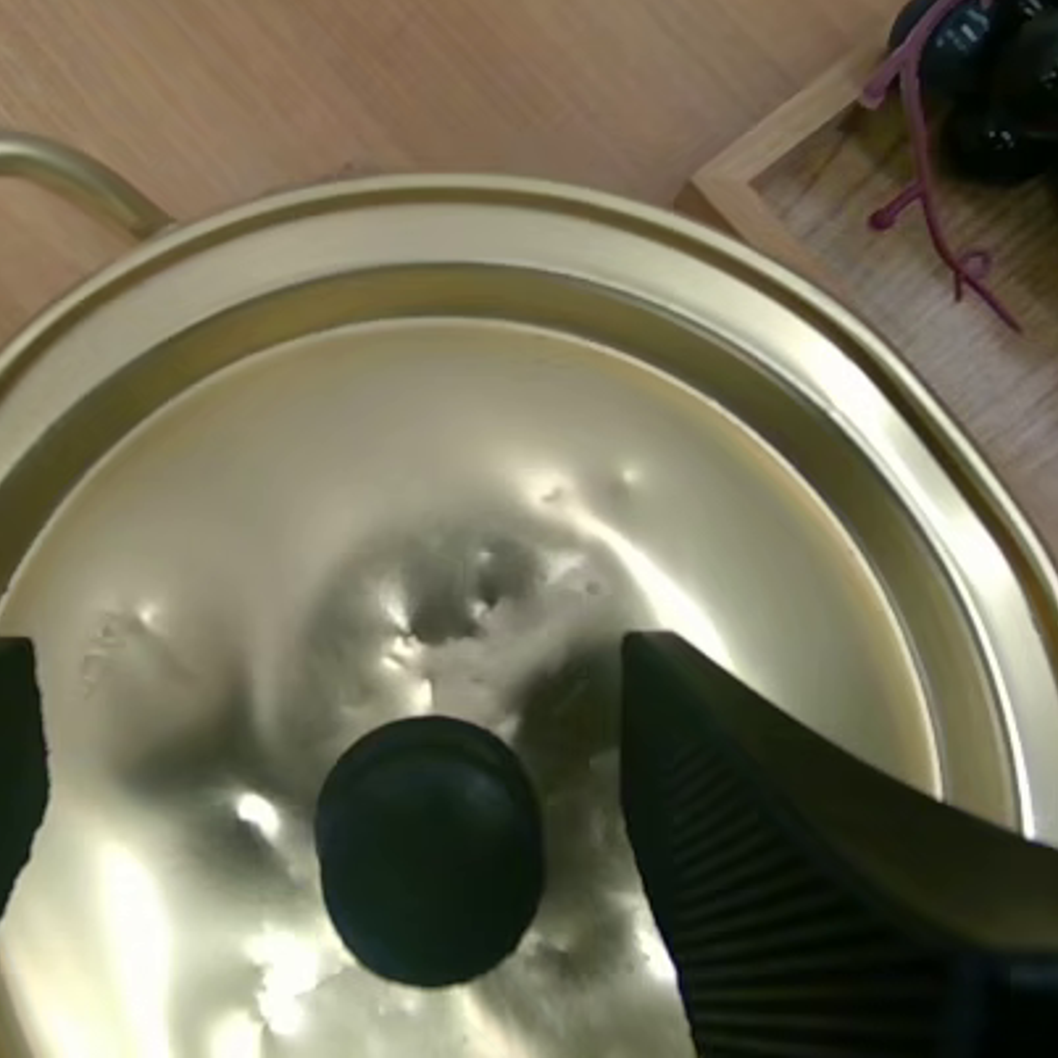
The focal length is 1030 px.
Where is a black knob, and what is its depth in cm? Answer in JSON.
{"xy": [430, 846], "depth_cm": 10.5}
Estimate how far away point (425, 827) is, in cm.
10.5
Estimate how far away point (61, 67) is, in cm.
23.0
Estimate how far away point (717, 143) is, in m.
0.224
